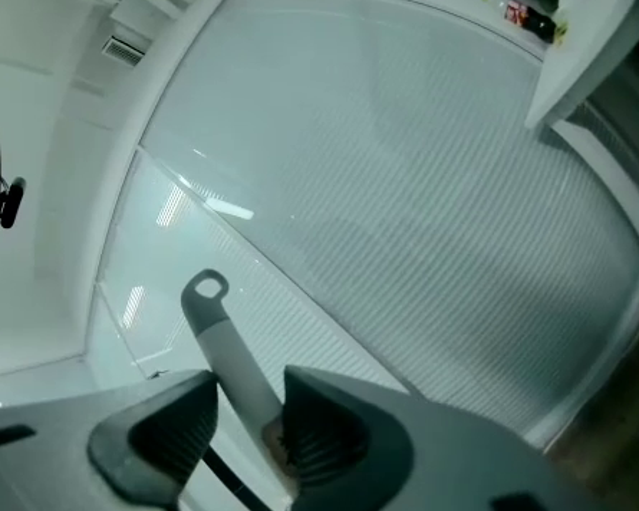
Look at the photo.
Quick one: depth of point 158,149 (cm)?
90.8cm
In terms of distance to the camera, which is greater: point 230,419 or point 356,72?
point 230,419
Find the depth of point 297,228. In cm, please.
70.8cm
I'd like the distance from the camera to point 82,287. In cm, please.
122.8cm
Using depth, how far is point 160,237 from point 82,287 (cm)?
144.5cm
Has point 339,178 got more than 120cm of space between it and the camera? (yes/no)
no
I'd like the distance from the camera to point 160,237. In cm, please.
89.6cm
